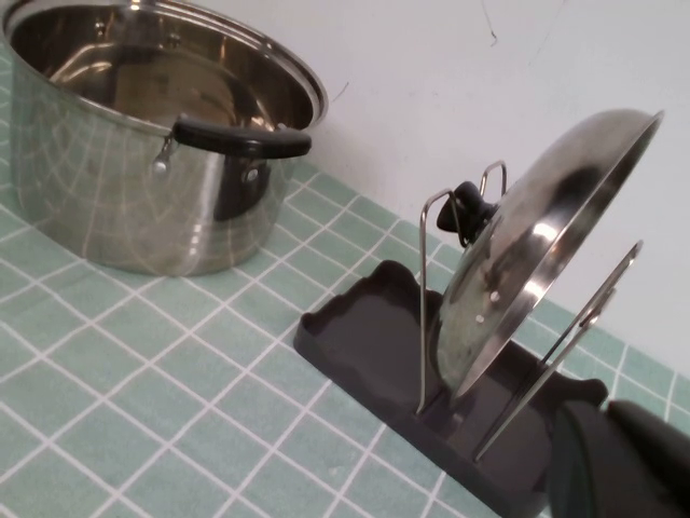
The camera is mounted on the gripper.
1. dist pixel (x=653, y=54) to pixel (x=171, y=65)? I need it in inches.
15.3 in
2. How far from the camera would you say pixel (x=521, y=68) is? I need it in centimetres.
53.6 cm
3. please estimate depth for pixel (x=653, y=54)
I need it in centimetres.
48.7 cm
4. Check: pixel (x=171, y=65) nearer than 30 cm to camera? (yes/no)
no
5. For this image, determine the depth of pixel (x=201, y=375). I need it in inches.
16.5 in
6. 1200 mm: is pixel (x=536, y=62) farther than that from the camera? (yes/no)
no
